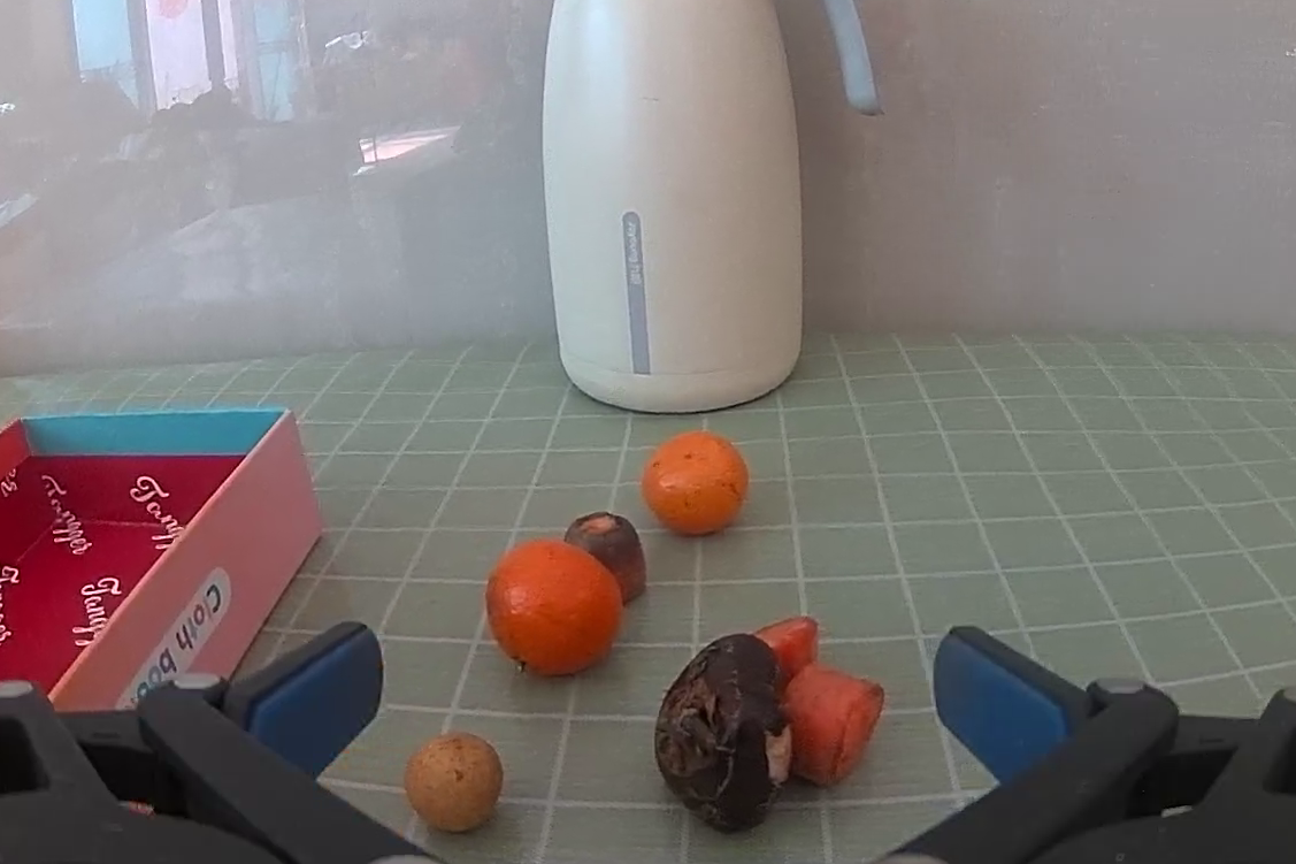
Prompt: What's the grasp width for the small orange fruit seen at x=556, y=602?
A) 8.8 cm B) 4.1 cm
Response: B

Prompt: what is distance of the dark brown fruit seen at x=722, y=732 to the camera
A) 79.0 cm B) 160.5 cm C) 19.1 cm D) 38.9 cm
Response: C

